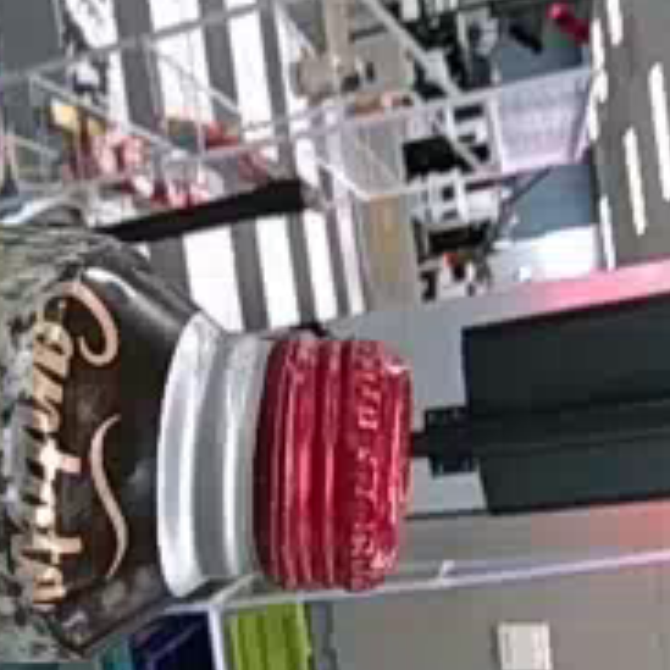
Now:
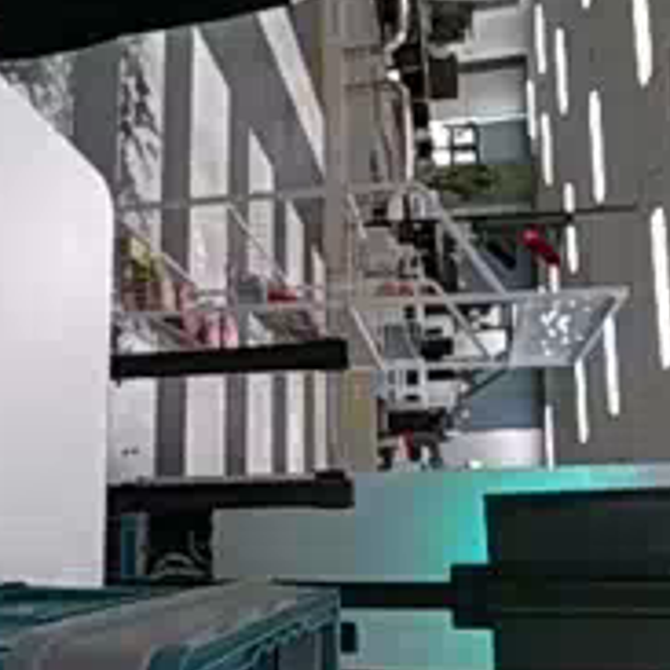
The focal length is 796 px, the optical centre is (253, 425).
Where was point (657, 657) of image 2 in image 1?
[657, 478]
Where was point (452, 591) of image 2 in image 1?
[427, 438]
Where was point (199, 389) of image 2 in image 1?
[200, 245]
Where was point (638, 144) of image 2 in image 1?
out of view
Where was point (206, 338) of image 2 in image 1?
[166, 198]
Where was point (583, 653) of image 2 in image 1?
[578, 483]
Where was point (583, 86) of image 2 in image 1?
out of view
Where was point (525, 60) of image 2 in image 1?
out of view
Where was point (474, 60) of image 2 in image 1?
out of view
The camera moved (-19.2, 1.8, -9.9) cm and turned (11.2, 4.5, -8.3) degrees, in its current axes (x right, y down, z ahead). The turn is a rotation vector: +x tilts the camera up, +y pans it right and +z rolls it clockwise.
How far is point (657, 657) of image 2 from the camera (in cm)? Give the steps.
In image 1: (657, 478)
Lens distortion: small
With the camera's turn undone = (657, 478) rotated by (-11.2, -4.5, 8.3) degrees = (572, 688)
Parallax in x = 572 - 657 = -85 px
Pixels from centre = 572 - 253 = 319 px
Depth = (focal length × move right - pixels from centre × move ahead) / parallax = (796 × (-19.2) - 319 × (-9.9)) / (-85) = (-15283.2 - (-3158.1)) / (-85) = -12125.1 / (-85) = 142.6 cm
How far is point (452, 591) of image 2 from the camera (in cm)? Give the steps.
In image 1: (427, 438)
Lens distortion: small
With the camera's turn undone = (427, 438) rotated by (-11.2, -4.5, 8.3) degrees = (351, 615)
Parallax in x = 351 - 452 = -101 px
Pixels from centre = 351 - 253 = 98 px
Depth = (focal length × move right - pixels from centre × move ahead) / parallax = (796 × (-19.2) - 98 × (-9.9)) / (-101) = (-15283.2 - (-970.2)) / (-101) = -14313 / (-101) = 141.7 cm
